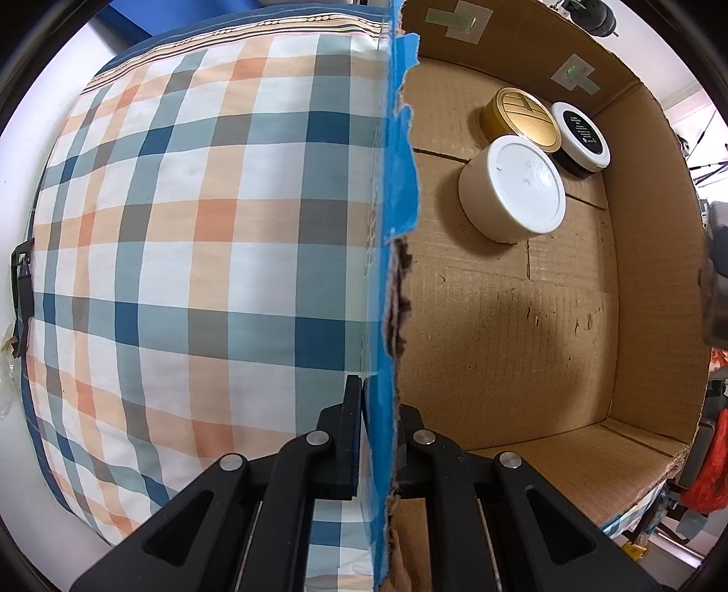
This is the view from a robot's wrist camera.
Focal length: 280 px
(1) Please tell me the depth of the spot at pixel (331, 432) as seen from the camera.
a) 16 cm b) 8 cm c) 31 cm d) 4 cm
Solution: b
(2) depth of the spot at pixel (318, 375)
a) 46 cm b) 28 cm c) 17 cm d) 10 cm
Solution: c
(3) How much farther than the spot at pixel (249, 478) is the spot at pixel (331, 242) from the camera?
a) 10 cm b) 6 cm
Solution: a
